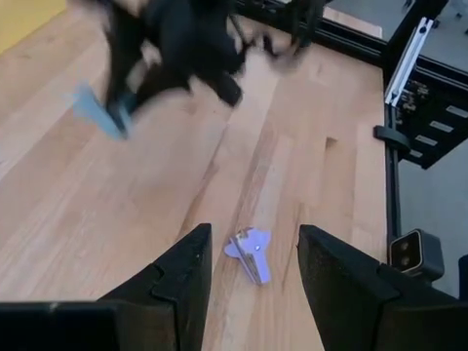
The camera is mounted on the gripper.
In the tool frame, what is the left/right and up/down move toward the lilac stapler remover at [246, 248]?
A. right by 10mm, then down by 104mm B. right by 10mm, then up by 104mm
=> A. right by 10mm, then down by 104mm
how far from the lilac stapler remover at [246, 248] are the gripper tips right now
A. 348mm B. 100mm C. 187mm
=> C. 187mm
